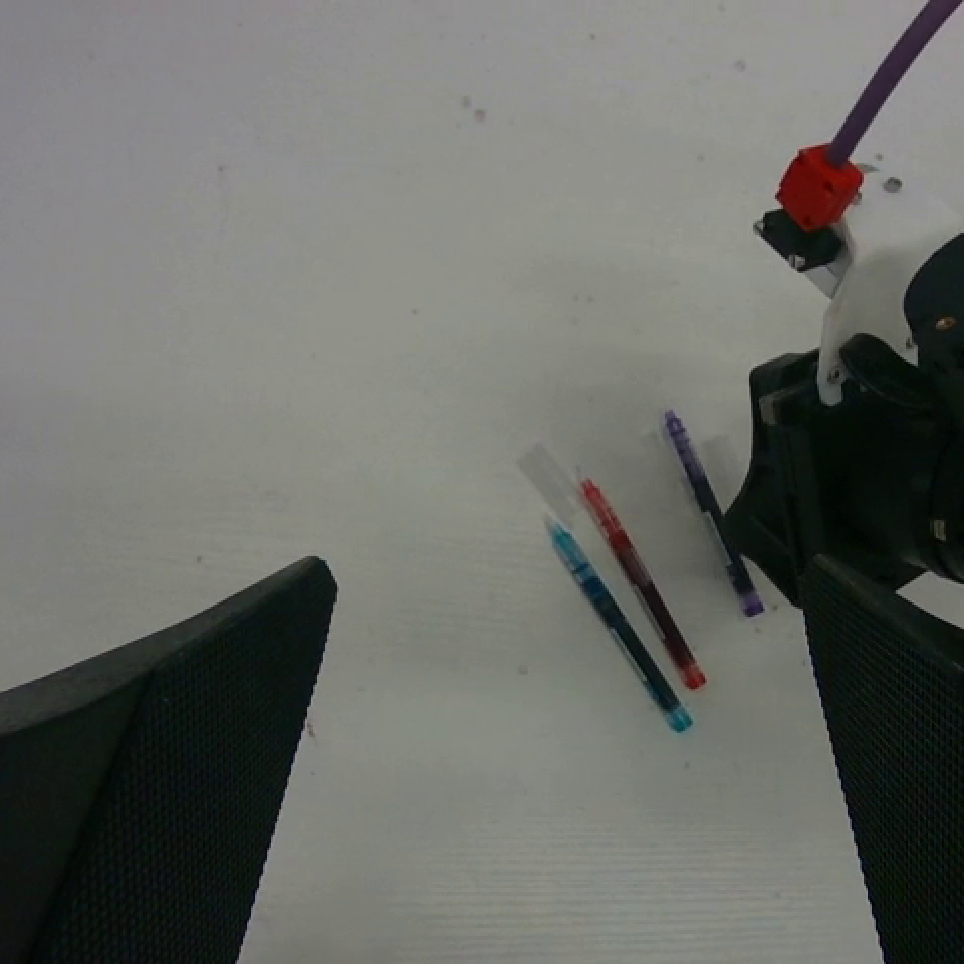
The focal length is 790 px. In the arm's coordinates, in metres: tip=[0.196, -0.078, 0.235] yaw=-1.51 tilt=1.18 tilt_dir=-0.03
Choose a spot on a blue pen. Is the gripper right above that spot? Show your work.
Blue pen: at (591, 583)
Going straight down, the gripper lands at: (470, 700)
Gap right in the picture ≈ 0.054 m
Gap up in the picture ≈ 0.056 m
Picture right, in the arm's axes = (cos(yaw), sin(yaw)) = (cos(-1.51), sin(-1.51)) = (0.061, -0.998)
Picture up, in the arm's axes = (-sin(yaw), cos(yaw)) = (0.998, 0.061)
Move = gap right × picture right + gap up × picture up = 0.054 × (0.061, -0.998) + 0.056 × (0.998, 0.061) = (0.059, -0.050) m
New position = tip + move = (0.196, -0.078) + (0.059, -0.050) = (0.255, -0.128) m
Length of the move = √(0.059² + (-0.050)²) = 0.077 m
Lined up (within 0.02 m)? 0.077 ≥ 0.02, so no
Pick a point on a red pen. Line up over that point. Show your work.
Red pen: at (599, 507)
Going straight down, the gripper lands at: (470, 700)
Gap right in the picture ≈ 0.059 m
Gap up in the picture ≈ 0.094 m
Picture right, in the arm's axes = (cos(yaw), sin(yaw)) = (cos(-1.51), sin(-1.51)) = (0.061, -0.998)
Picture up, in the arm's axes = (-sin(yaw), cos(yaw)) = (0.998, 0.061)
Move = gap right × picture right + gap up × picture up = 0.059 × (0.061, -0.998) + 0.094 × (0.998, 0.061) = (0.097, -0.053) m
New position = tip + move = (0.196, -0.078) + (0.097, -0.053) = (0.293, -0.131) m
Length of the move = √(0.097² + (-0.053)²) = 0.111 m
Lined up before moving (within 0.02 m)? 0.111 ≥ 0.02, so no
